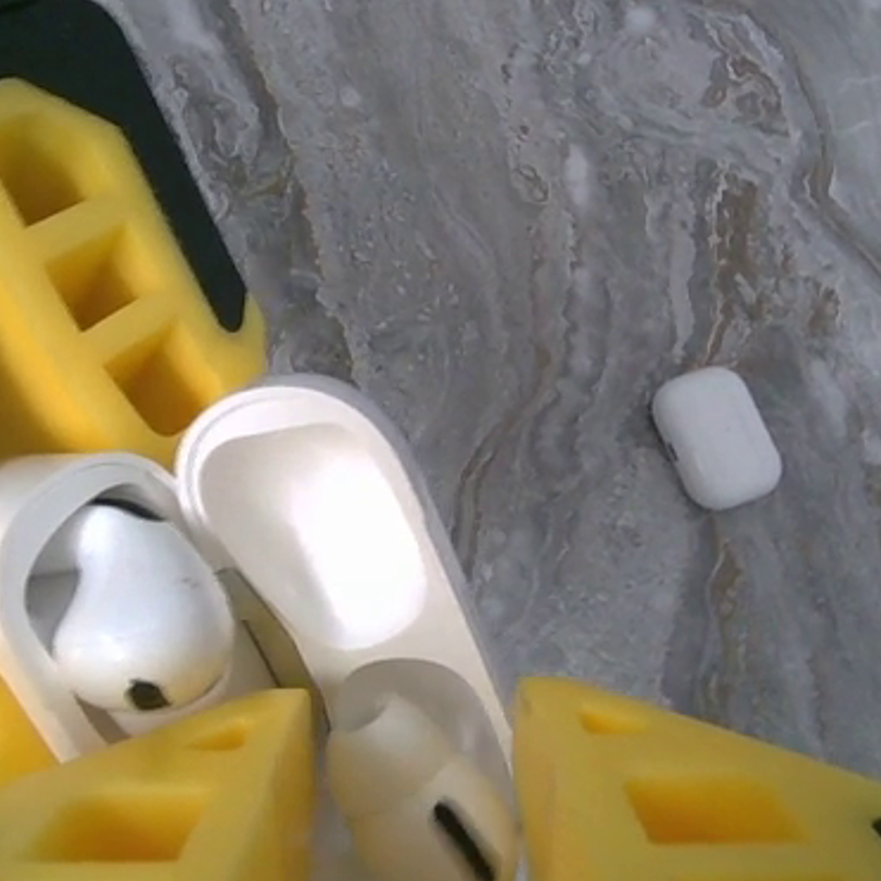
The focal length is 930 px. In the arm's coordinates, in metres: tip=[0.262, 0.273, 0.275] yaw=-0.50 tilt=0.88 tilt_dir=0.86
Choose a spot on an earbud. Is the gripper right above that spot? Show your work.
Earbud: pixel (143, 644)
Where the gripper would land: (413, 724)
Error right in the picture ≈ -0.027 m
Error up in the picture ≈ 0.006 m
Picture right, in the arm's axes = (cos(yaw), sin(yaw)) = (cos(-0.50), sin(-0.50)) = (0.878, -0.479)
Picture up, in the arm's axes = (-sin(yaw), cos(yaw)) = (0.479, 0.878)
Move = error right × picture right + error up × picture up = -0.027 × (0.878, -0.479) + 0.006 × (0.479, 0.878) = (-0.021, 0.018) m
New position = tip + move = (0.262, 0.273) + (-0.021, 0.018) = (0.241, 0.291) m
Distance to move = √((-0.021)² + 0.018²) = 0.028 m
Lined up (within 0.02 m)? 0.028 ≥ 0.02, so no
